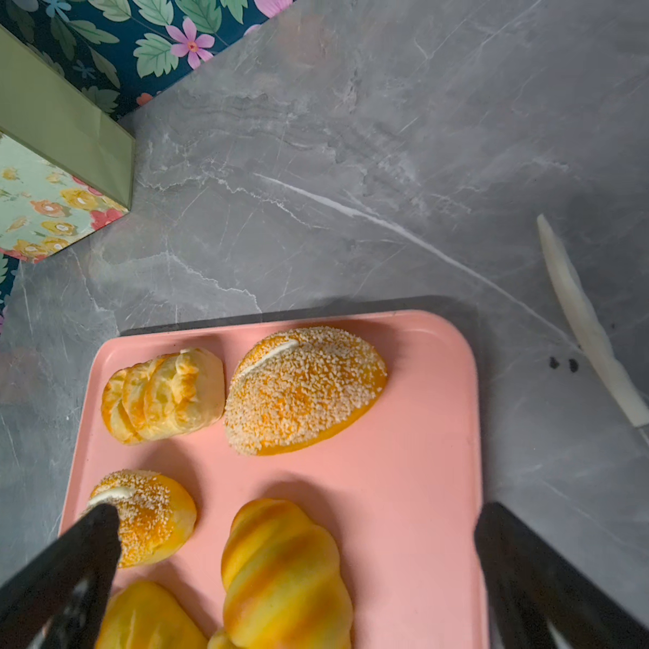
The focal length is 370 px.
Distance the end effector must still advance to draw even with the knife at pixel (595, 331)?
3.3 in
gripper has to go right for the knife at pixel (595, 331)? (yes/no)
yes
